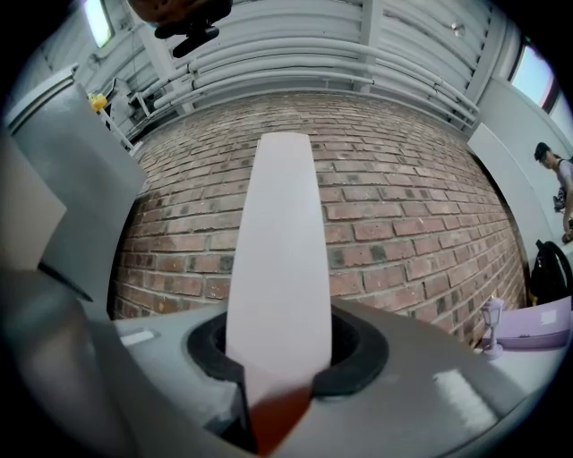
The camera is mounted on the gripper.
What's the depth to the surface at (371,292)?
The range from the camera to the surface at (371,292) is 255 millimetres.
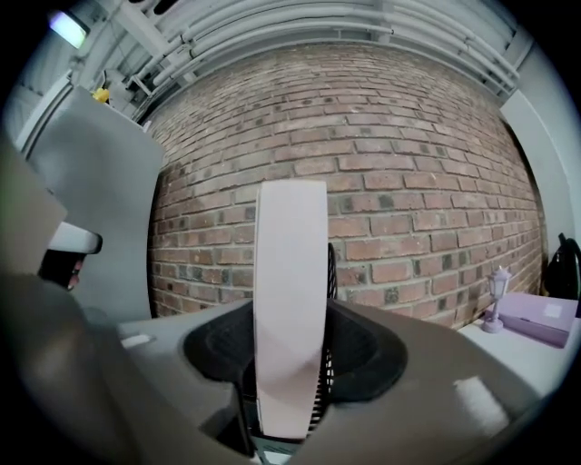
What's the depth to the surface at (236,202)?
The range from the camera to the surface at (236,202) is 393 millimetres.
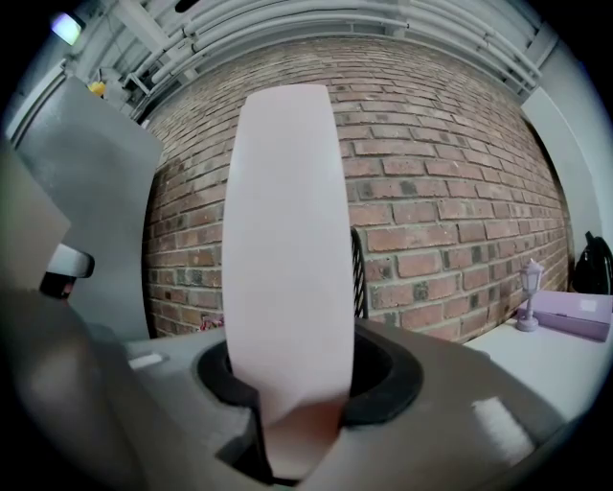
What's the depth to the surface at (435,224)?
The range from the camera to the surface at (435,224) is 269 millimetres.
